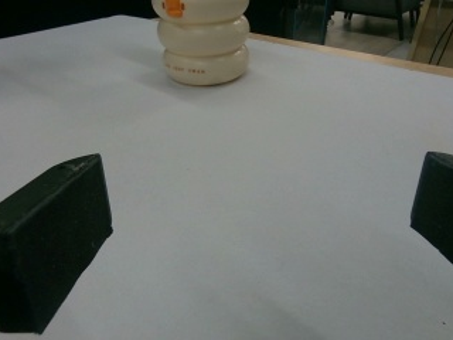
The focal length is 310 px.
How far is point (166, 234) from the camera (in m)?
0.18
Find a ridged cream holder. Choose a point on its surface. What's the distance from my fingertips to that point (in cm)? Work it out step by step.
Where the fingertips would meet: pixel (262, 187), depth: about 11.2 cm
Ridged cream holder: pixel (203, 43), depth: about 31.3 cm
Ahead = object depth - fingertip depth = 31.3 - 11.2 = 20.1 cm
Right of the fingertips: about -4.5 cm
Down from the fingertips: about -13.5 cm
Distance = sqrt(ahead^2 + right^2 + down^2) = sqrt(20.1^2 + (-4.5)^2 + (-13.5)^2) = 24.6 cm
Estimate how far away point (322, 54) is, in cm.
43.4
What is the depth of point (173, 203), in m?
0.20
